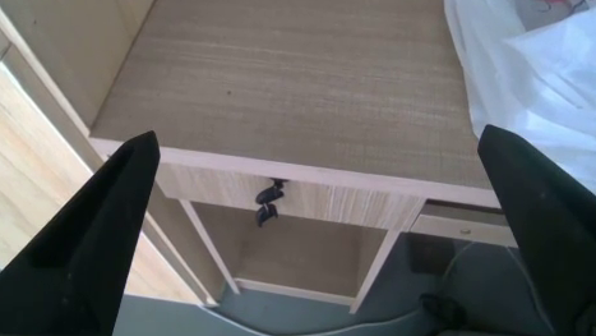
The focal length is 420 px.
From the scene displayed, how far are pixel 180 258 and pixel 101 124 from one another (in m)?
0.306

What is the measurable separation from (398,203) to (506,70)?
0.449 feet

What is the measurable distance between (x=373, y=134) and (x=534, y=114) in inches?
4.20

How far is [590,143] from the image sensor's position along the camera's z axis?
266mm

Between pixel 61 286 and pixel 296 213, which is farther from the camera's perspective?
pixel 296 213

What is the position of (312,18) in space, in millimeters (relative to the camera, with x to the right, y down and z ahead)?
(12, -140, 384)

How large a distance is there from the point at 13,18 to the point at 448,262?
2.774 ft

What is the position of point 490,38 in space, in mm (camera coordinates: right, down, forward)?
(130, -88, 284)

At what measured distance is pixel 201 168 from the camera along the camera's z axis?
356mm

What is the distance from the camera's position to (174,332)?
2.640ft

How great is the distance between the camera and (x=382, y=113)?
33.0 centimetres

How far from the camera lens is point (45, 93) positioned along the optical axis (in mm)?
268

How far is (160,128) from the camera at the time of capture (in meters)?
0.319

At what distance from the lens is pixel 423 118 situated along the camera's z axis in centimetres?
32.8

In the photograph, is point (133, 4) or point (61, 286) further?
point (133, 4)

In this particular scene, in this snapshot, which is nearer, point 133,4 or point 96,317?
point 96,317

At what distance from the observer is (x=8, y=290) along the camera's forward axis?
7.2 centimetres
